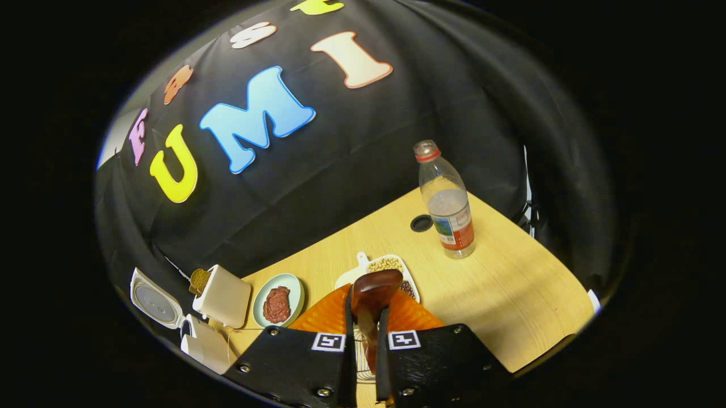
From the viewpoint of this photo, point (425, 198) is 226mm away.
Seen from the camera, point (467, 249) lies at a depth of 253mm.
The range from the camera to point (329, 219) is 638mm.
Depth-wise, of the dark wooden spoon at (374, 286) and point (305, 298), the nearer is the dark wooden spoon at (374, 286).
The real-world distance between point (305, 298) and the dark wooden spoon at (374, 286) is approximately 391mm.
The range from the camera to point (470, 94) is 407mm.
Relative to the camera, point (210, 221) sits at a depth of 543mm.
